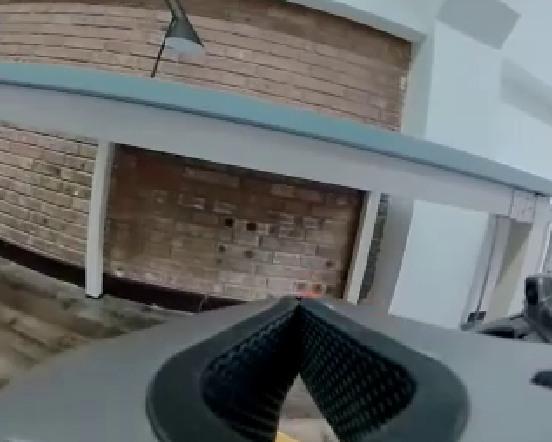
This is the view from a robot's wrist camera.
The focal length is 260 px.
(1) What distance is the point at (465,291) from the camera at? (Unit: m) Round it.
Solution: 1.02
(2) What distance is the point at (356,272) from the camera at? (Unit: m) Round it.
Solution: 1.10
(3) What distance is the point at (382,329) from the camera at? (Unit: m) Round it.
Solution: 0.09
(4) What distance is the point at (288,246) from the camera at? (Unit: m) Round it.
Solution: 1.10
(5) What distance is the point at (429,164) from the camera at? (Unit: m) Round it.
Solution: 0.28
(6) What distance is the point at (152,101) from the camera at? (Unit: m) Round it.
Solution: 0.23
